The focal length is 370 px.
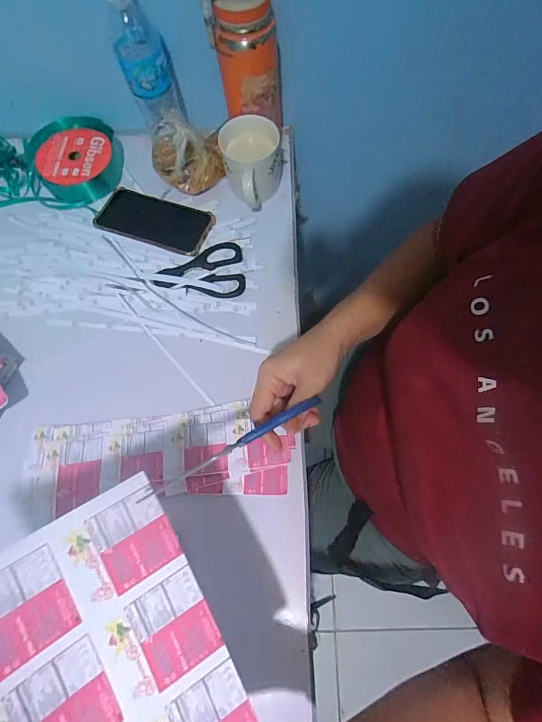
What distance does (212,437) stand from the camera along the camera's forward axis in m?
0.451

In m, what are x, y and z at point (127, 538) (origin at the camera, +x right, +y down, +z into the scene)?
(-0.106, 0.132, 0.285)

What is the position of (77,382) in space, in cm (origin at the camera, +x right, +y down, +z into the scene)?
(-24.9, 2.6, 48.6)

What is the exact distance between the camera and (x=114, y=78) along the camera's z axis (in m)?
0.546

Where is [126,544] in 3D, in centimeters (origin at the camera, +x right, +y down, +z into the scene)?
(-10.7, 13.5, 28.4)

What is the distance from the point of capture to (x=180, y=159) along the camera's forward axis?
1.691 feet

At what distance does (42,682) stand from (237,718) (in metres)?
0.128

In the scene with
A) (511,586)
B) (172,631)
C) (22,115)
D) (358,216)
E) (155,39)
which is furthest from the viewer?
(358,216)

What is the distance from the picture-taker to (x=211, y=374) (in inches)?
18.88

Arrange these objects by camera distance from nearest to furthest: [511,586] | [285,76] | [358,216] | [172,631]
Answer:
1. [511,586]
2. [172,631]
3. [285,76]
4. [358,216]

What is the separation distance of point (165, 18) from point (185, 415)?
51.6 cm

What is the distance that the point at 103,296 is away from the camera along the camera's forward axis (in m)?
0.518

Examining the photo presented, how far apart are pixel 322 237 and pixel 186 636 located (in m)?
0.826

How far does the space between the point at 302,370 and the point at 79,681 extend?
0.888 ft

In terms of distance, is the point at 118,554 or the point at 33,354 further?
the point at 33,354

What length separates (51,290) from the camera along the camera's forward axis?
527 mm

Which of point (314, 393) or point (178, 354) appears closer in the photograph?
point (314, 393)

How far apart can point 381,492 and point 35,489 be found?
399 mm

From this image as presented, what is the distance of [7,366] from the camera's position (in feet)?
1.605

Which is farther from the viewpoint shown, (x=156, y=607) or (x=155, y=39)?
(x=155, y=39)

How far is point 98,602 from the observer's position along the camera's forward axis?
26.9cm

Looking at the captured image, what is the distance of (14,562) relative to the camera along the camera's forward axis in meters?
0.257

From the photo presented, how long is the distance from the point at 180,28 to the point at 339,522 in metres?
0.724
